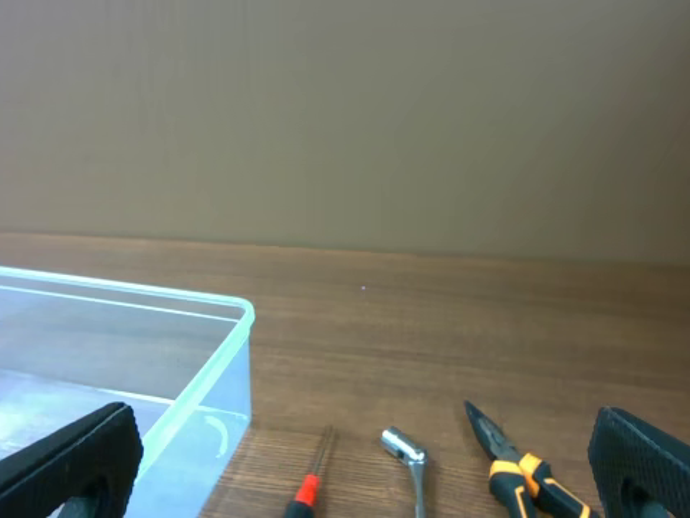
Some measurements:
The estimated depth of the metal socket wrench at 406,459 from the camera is 31.3cm.
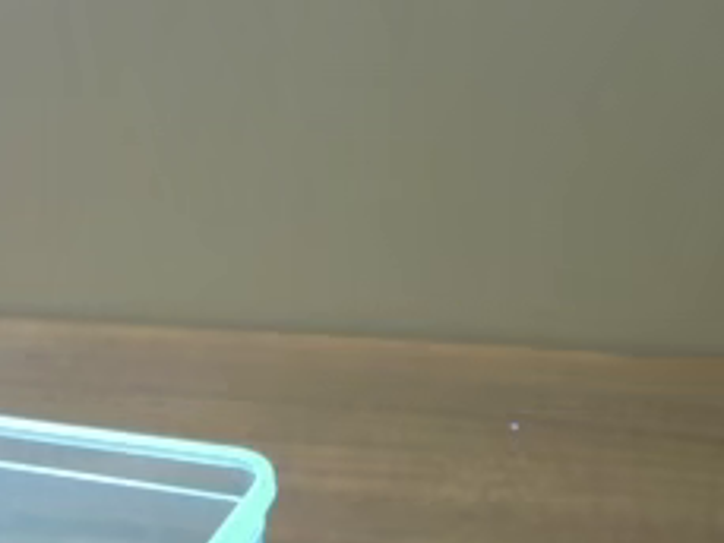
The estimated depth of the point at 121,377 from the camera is 62.0cm.
